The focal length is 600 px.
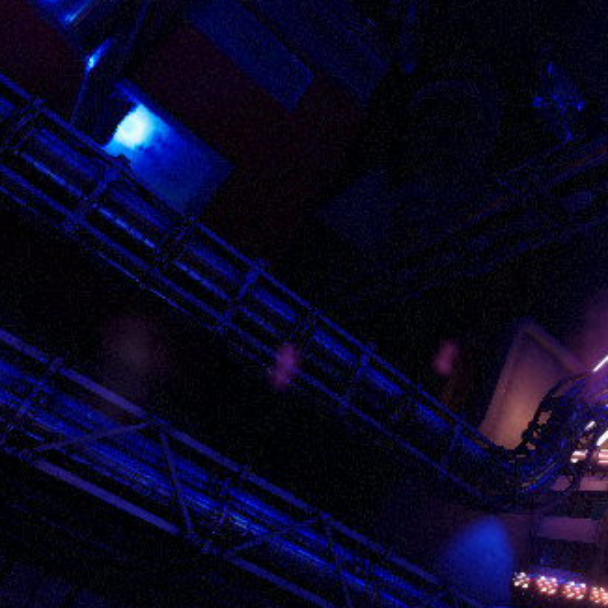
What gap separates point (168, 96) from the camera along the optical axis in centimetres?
3163

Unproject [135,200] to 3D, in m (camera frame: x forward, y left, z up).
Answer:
(19.29, 4.96, 3.01)

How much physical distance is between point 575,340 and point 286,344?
28.7 metres

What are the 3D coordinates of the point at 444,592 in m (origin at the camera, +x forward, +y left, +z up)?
(16.62, -4.21, -8.60)

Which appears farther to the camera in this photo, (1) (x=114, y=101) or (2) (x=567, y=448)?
(1) (x=114, y=101)

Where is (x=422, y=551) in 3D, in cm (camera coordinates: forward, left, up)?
(2896, -612, -1272)

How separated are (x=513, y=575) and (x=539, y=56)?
175 feet

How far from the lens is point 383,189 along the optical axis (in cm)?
4455

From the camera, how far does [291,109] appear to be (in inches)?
1385

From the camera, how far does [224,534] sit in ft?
47.5

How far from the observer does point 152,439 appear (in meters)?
16.3

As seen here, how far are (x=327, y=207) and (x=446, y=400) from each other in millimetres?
19752

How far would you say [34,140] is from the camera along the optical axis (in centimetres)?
1833

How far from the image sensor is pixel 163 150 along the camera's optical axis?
102 feet

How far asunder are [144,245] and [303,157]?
17149mm

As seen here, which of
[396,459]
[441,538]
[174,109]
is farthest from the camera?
[174,109]

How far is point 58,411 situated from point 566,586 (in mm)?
26370

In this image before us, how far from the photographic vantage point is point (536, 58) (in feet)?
204

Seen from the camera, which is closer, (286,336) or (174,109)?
(286,336)

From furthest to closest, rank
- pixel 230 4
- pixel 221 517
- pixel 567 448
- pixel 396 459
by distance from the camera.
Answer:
pixel 230 4 → pixel 567 448 → pixel 396 459 → pixel 221 517

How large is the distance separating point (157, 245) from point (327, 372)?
7038mm

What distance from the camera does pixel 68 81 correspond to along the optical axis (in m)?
22.4

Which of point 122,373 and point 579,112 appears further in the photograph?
point 579,112
